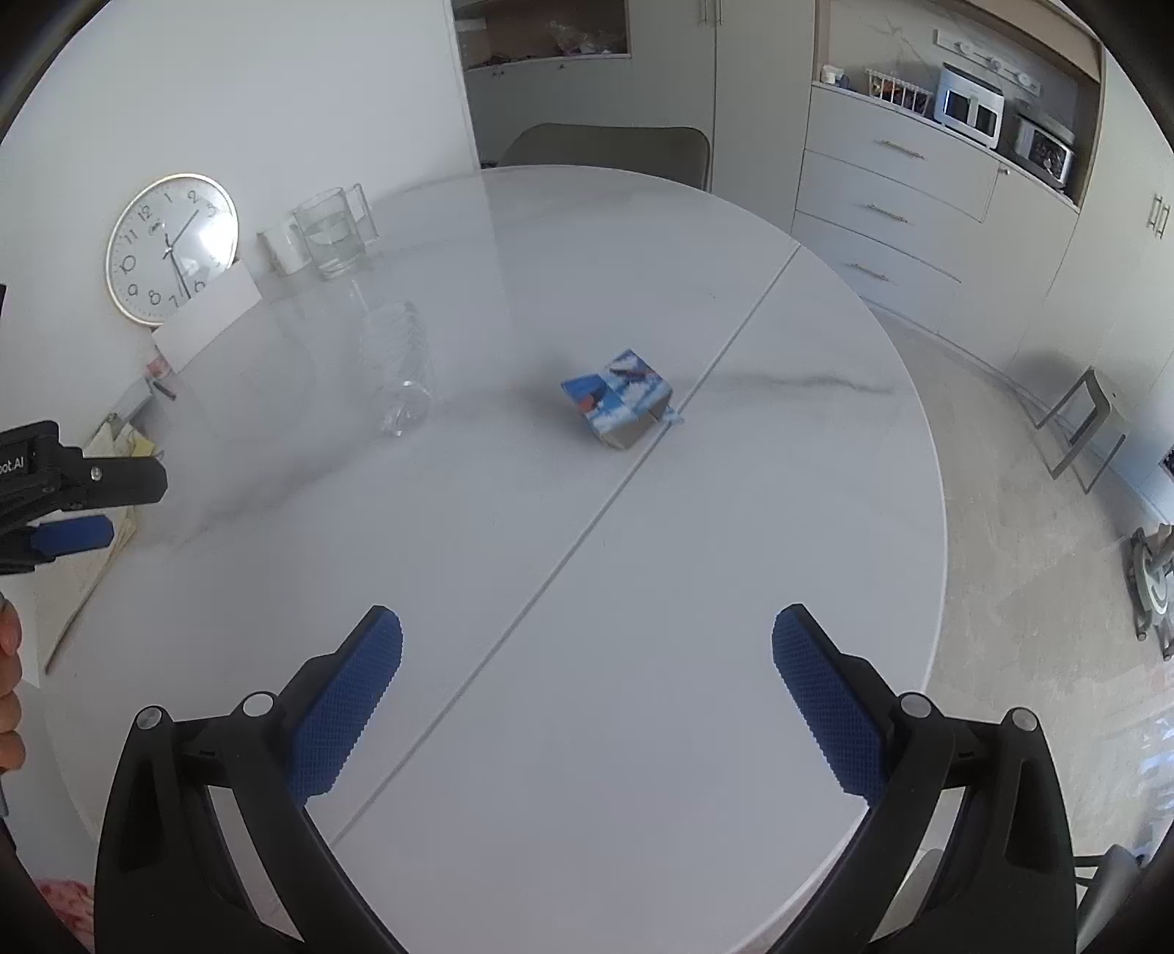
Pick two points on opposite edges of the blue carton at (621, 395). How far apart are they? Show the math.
Real size ≈ 5.1 cm
Edges: (605, 368), (643, 431)
Apparent size = √((643 - 605)² + (431 - 368)²) = 74 px
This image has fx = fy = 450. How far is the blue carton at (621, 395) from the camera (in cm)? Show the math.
Distance = focal length · real size / apparent size = 450 · 5.1 / 74 = 31.0 cm
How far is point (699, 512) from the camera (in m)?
0.284
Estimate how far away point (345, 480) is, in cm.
32.0
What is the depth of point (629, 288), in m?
0.436
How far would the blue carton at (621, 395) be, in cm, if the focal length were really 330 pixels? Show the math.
Distance = focal length · real size / apparent size = 330 · 5.1 / 74 = 22.7 cm
